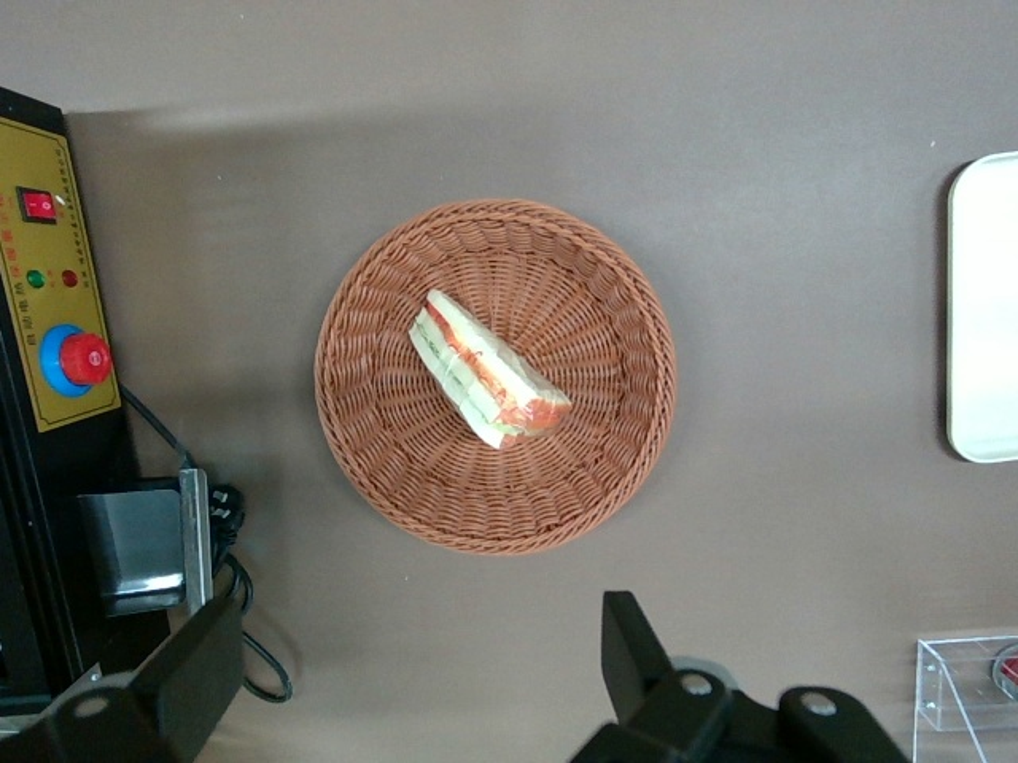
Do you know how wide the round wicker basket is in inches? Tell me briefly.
Around 11.5 inches across.

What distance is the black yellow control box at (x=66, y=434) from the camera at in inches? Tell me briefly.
Maybe 19.0 inches.

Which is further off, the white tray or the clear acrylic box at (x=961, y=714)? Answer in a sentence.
The clear acrylic box is deeper.

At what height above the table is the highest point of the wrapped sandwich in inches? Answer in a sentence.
It reaches 5.1 inches.

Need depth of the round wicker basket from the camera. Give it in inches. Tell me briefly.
Depth: 20.7 inches.

